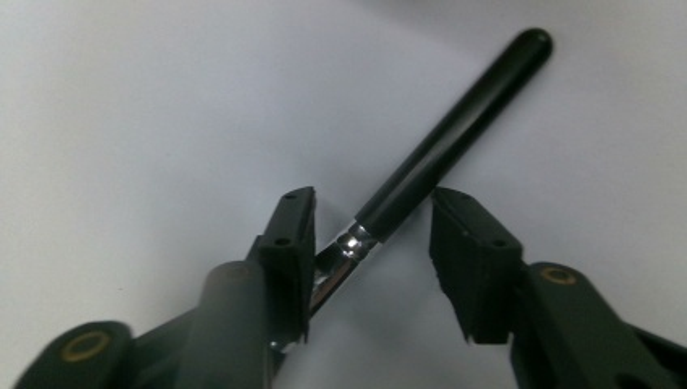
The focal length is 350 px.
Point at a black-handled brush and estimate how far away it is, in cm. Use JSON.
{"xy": [441, 158], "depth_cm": 9.1}
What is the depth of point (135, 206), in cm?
13.0
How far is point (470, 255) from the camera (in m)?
0.071
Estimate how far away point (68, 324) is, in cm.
13.6
